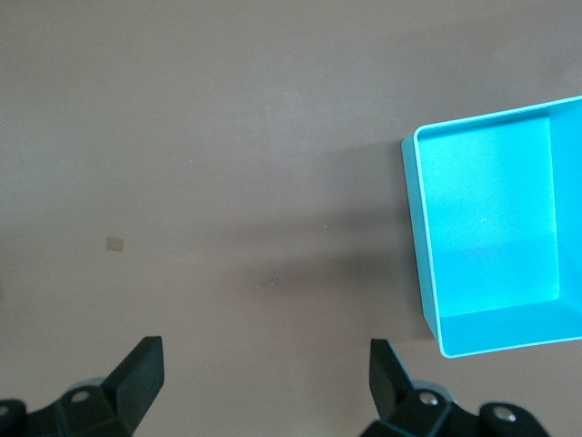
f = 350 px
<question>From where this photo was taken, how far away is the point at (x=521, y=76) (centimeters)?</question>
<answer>51.6 centimeters</answer>
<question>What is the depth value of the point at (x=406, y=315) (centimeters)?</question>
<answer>58.4 centimeters</answer>
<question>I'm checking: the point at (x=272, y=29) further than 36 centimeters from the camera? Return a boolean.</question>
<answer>True</answer>
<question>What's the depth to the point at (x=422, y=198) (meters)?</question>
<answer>0.455 meters</answer>
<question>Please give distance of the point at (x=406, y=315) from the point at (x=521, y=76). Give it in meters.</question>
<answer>0.406 meters</answer>
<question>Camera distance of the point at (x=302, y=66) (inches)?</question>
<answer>20.7 inches</answer>
